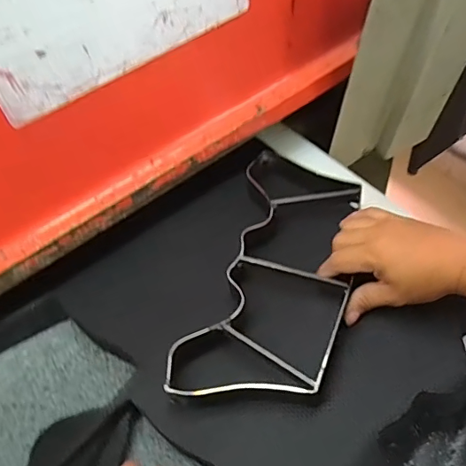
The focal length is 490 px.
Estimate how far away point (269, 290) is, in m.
0.469
